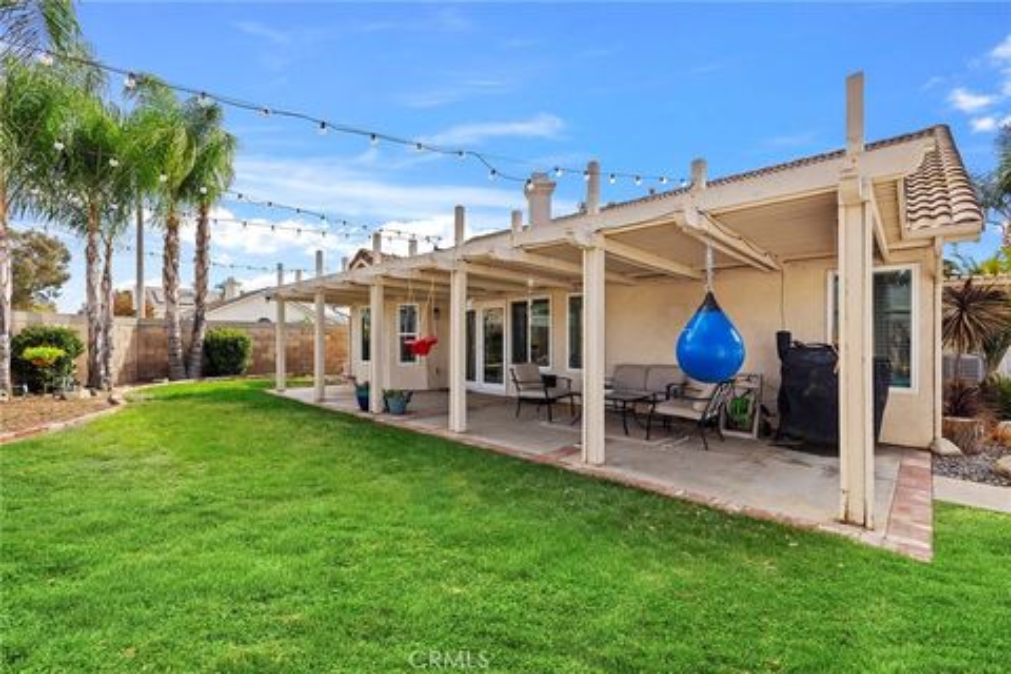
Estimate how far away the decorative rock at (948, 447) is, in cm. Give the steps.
Edges: (932, 443), (963, 454)
Real size ≈ 38.7 cm
Apparent size = sqrt((963 - 932)^2 + (454 - 443)^2) = 33 px
Focal length ≈ 540 px
Depth = focal length * real size / apparent size = 540 * 38.7 / 33 = 633.3 cm
